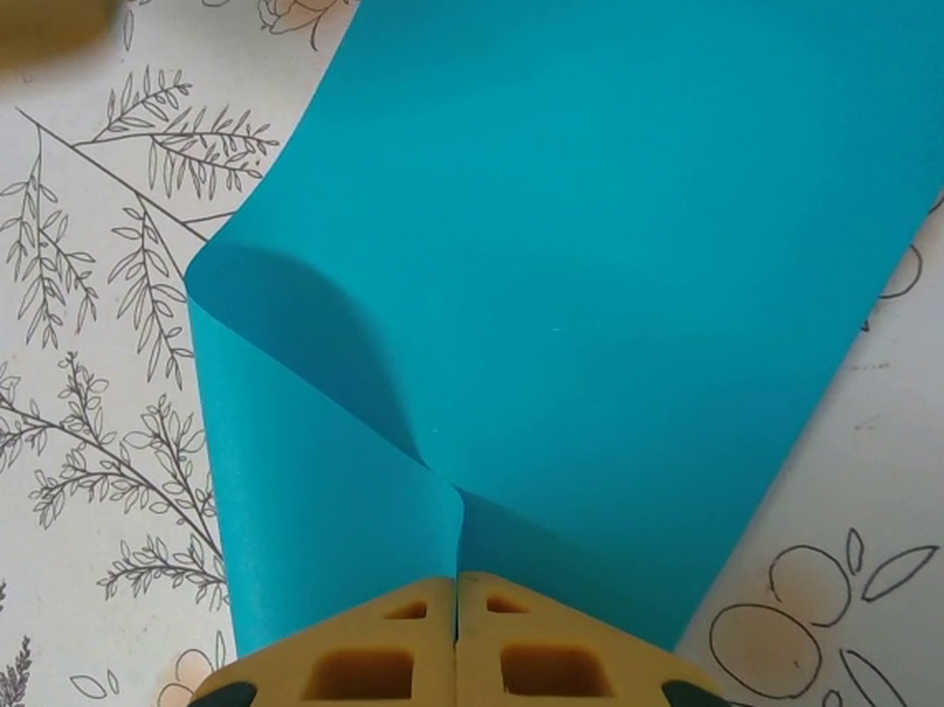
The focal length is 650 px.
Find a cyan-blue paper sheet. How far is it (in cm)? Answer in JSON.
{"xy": [529, 311], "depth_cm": 9.6}
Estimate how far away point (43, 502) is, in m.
0.13
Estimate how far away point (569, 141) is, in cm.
9.7
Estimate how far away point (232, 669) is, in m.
0.07
